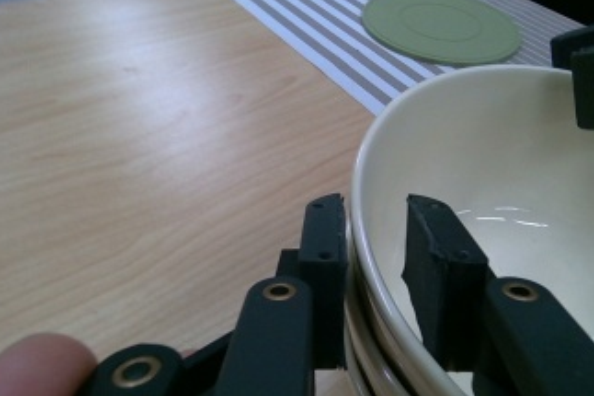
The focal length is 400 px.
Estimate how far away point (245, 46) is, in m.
0.35
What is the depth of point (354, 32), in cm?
38.2
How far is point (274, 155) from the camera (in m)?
0.26
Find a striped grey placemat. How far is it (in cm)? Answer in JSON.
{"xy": [311, 15], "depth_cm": 39.9}
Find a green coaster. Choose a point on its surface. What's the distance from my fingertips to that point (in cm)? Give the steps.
Where the fingertips would meet: pixel (374, 233), depth: about 11.4 cm
Green coaster: pixel (438, 26), depth: about 39.4 cm
Forward = object depth - fingertip depth = 39.4 - 11.4 = 28.0 cm
Right of the fingertips: about 8.8 cm
Down from the fingertips: about -18.5 cm
Total distance = sqrt(forward^2 + right^2 + down^2) = sqrt(28.0^2 + 8.8^2 + (-18.5)^2) = 34.7 cm
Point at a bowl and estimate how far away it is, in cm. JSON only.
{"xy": [593, 209], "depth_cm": 14.2}
